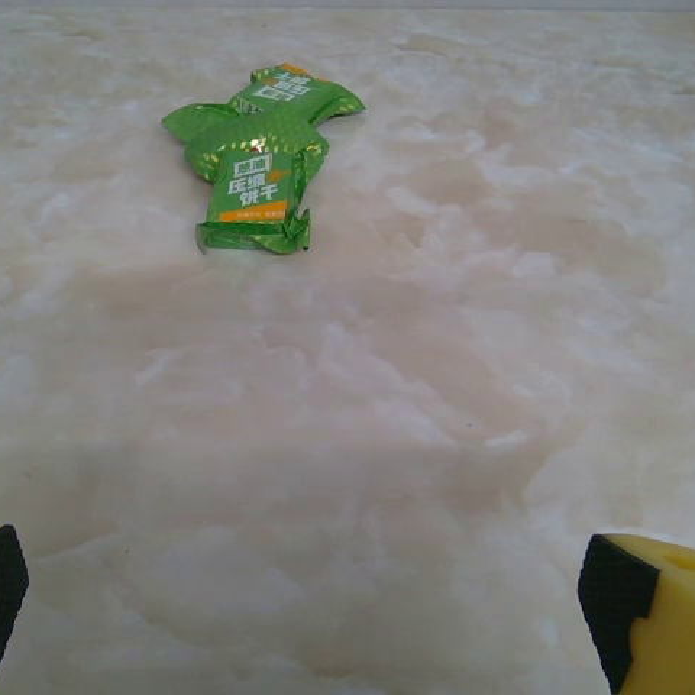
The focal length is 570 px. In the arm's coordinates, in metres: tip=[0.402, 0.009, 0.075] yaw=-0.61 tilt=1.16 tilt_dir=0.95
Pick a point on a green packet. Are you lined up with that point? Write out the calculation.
Green packet: pixel (255, 158)
Spot straight below the gripper: (292, 652)
Offset right in the image ≈ -0.019 m
Offset up in the image ≈ 0.181 m
Image right, in the arm's axes = (cos(yaw), sin(yaw)) = (cos(-0.61), sin(-0.61)) = (0.820, -0.573)
Image up, in the arm's axes = (-sin(yaw), cos(yaw)) = (0.573, 0.820)
Move = offset right × image right + offset up × image up = -0.019 × (0.820, -0.573) + 0.181 × (0.573, 0.820) = (0.088, 0.159) m
Goal = tip + move = (0.402, 0.009) + (0.088, 0.159) = (0.490, 0.168) m
Distance to move = √(0.088² + 0.159²) = 0.182 m
Lined up (within 0.02 m)? 0.182 ≥ 0.02, so no
